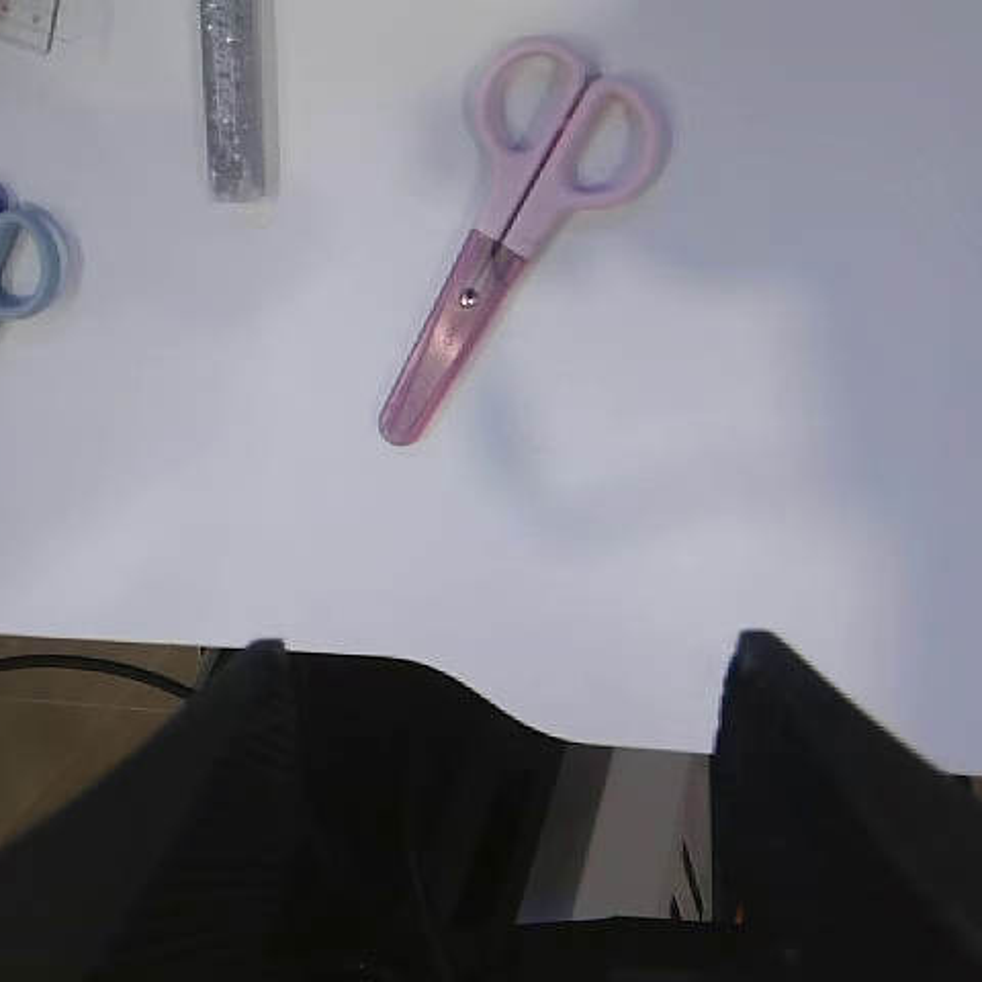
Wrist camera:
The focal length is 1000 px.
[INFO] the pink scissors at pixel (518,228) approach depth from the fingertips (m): 0.183
